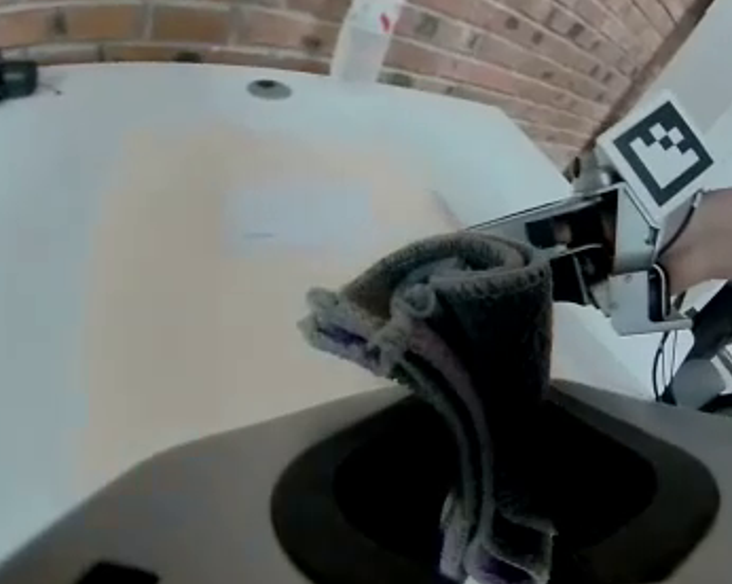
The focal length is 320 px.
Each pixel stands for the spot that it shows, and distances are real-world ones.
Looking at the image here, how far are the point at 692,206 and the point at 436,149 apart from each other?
345mm

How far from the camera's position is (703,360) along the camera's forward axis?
1.353 feet

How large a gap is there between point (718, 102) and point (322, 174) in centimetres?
102.3

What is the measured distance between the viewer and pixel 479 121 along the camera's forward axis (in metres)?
0.508

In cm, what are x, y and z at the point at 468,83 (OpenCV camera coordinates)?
(18.7, -42.9, 54.5)

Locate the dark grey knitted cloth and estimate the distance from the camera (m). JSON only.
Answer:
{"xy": [460, 329], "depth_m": 0.067}

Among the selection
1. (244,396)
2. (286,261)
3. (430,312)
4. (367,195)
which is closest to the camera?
(430,312)

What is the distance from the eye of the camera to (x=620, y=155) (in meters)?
0.129

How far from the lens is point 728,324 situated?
69.5 centimetres

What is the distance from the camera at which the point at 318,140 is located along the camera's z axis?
1.180ft

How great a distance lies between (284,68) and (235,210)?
31.4 centimetres

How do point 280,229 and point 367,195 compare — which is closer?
point 280,229

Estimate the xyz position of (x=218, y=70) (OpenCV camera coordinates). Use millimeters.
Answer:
(-226, -286, 391)

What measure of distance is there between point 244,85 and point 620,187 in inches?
17.82

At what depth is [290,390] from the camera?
0.217 meters

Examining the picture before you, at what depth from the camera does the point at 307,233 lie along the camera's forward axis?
0.944 ft

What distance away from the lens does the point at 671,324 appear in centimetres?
15.2

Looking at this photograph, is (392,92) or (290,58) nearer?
(290,58)
